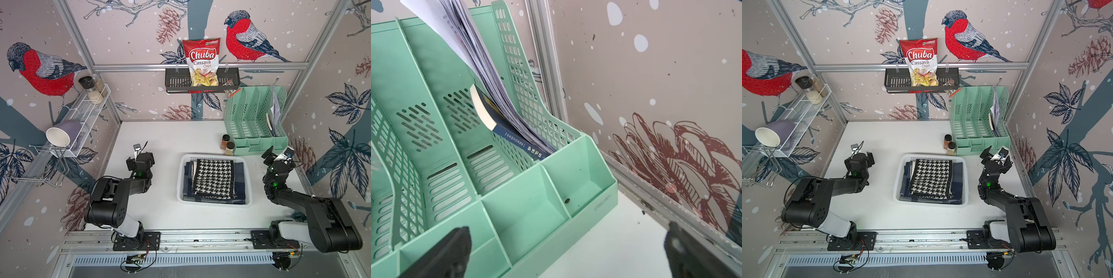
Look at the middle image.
(1) If the jaws kept going straight ahead, would they pass within 3 centimetres of the dark blue book at pixel (512, 131)?
Solution: No
(2) gripper pushed 20 centimetres where it points... still short of the dark blue book at pixel (512, 131)?
Solution: No
